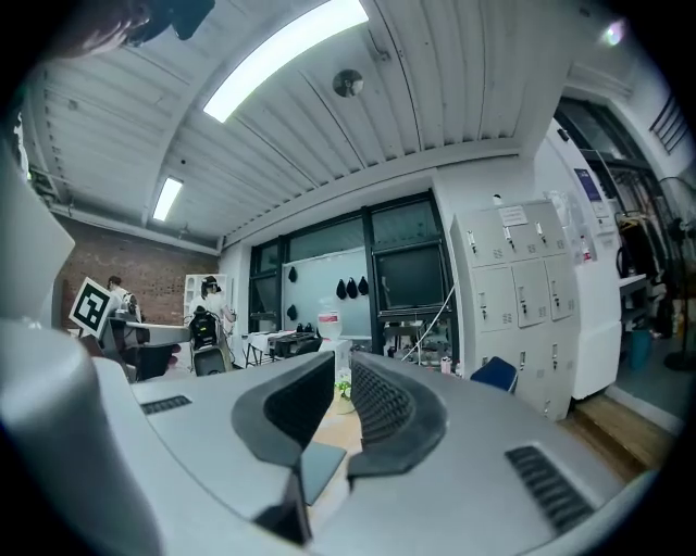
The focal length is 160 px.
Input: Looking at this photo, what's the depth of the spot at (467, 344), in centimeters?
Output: 114.9cm
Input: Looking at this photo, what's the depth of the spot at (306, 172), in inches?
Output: 77.5in
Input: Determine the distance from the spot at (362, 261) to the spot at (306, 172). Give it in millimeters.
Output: 1445mm
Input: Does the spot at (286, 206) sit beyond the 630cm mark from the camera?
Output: no
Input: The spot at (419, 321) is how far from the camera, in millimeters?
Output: 1865mm
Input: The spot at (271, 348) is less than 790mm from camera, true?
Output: no
